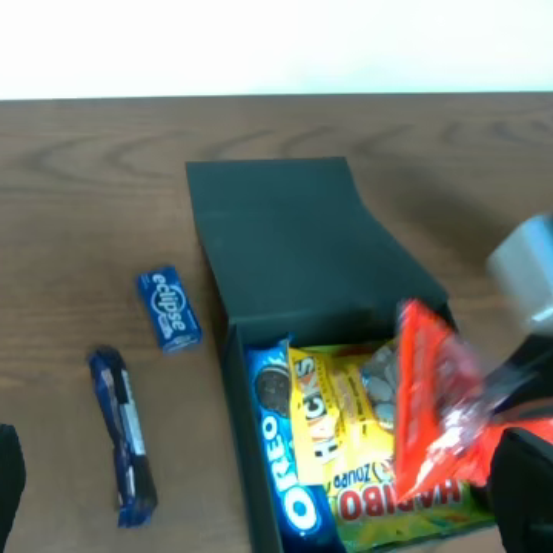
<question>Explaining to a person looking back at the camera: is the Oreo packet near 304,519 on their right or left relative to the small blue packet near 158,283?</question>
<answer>left</answer>
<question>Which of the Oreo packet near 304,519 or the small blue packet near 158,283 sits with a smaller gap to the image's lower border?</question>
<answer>the Oreo packet</answer>
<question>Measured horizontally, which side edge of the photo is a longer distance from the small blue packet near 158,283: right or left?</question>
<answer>right</answer>
